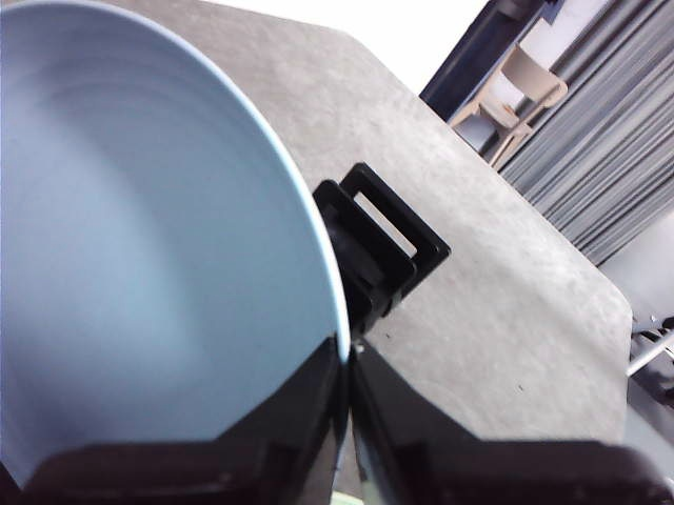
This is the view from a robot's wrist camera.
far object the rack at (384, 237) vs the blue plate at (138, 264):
rack
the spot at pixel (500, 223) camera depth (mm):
778
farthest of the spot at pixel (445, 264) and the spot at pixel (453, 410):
spot at pixel (445, 264)
